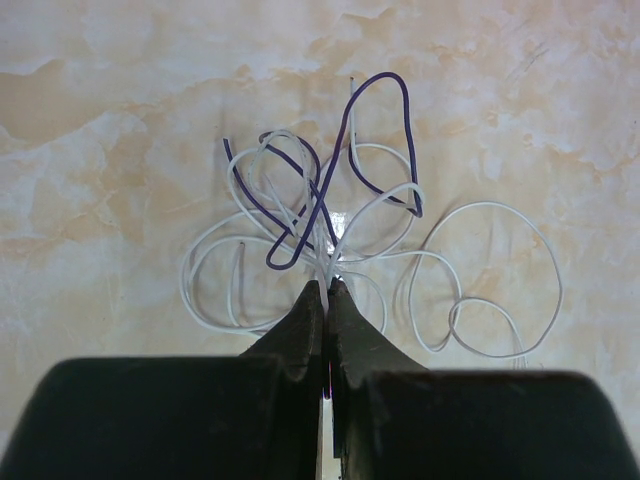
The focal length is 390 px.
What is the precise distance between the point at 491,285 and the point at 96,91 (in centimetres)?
21.8

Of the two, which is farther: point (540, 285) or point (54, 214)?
point (540, 285)

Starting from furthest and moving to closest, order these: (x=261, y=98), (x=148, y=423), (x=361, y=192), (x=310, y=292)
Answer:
(x=361, y=192)
(x=261, y=98)
(x=310, y=292)
(x=148, y=423)

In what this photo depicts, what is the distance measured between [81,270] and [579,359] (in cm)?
29.5

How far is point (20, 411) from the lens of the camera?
0.494ft

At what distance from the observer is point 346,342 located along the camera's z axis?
8.9 cm

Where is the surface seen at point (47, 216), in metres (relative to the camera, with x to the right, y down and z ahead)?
(-0.107, -0.009, 0.149)

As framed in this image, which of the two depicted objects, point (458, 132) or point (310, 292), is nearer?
point (310, 292)

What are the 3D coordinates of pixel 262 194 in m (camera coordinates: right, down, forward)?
(-0.028, -0.021, 0.177)

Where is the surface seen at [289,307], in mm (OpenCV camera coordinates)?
(-17, 32, 185)

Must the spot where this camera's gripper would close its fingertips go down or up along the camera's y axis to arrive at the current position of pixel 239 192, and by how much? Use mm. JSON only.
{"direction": "up", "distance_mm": 40}

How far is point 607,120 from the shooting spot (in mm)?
249

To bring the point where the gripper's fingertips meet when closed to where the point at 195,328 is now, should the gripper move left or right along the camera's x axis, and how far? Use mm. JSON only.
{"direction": "left", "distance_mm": 58}

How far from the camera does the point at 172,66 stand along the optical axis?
15.9 cm

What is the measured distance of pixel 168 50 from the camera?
158 millimetres

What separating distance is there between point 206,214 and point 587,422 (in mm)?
158

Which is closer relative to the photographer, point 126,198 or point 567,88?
point 126,198

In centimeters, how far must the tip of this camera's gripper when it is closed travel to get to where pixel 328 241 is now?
4.3

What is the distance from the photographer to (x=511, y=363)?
0.238 m

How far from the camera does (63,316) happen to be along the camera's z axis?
153mm

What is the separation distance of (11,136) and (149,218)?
0.055 meters

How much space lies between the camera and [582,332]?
0.257m

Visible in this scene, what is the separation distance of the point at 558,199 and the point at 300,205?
6.56 inches

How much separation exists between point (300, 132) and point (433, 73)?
0.263 feet

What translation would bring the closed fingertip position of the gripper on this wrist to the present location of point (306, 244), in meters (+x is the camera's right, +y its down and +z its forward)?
(-0.010, -0.017, 0.035)

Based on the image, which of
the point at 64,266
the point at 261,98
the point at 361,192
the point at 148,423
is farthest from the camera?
the point at 361,192

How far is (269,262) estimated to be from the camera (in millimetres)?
180
